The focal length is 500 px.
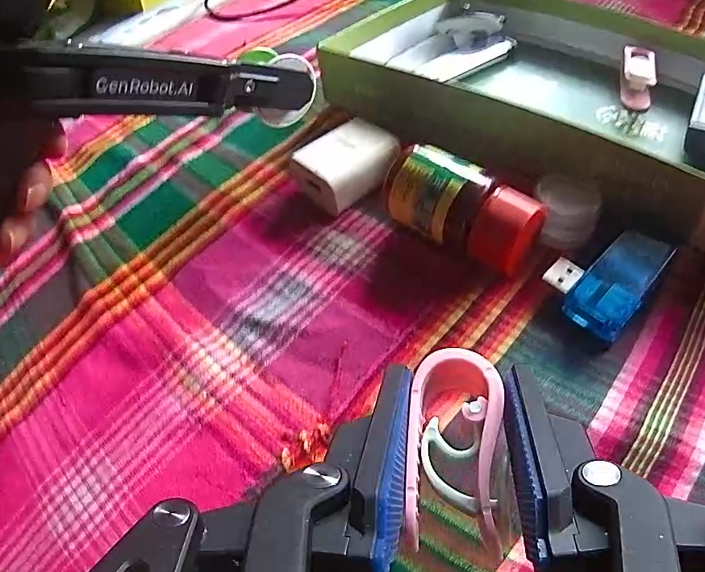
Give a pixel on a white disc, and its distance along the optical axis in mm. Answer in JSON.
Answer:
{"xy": [570, 203], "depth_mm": 170}

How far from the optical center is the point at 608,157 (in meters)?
0.169

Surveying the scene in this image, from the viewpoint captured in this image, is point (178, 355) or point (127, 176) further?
point (127, 176)

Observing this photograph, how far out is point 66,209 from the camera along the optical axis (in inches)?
10.12

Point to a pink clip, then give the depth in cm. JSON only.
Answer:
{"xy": [457, 400], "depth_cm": 12.2}

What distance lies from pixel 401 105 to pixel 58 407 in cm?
20.6

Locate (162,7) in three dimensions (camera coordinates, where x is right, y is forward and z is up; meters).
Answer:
(-0.238, 0.485, 0.313)

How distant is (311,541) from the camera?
7.1cm

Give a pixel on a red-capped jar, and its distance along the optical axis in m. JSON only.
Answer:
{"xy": [465, 207], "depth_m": 0.166}

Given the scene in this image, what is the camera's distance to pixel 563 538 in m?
0.066

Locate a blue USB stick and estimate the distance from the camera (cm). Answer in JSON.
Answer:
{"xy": [615, 283], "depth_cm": 15.0}

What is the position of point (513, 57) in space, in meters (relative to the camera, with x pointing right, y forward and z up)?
(0.097, 0.277, 0.145)

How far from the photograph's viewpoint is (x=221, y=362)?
0.176 m

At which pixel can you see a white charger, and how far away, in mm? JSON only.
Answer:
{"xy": [344, 163], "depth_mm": 203}

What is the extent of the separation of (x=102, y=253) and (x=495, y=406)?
0.202m

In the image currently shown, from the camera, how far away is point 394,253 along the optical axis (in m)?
0.194

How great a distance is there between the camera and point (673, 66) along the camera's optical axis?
23.5cm

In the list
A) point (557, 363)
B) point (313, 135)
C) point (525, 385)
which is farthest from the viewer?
point (313, 135)

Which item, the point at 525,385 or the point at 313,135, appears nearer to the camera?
the point at 525,385

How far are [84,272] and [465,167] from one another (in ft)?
0.604

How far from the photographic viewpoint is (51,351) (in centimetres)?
19.2

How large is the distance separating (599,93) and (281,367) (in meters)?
0.225
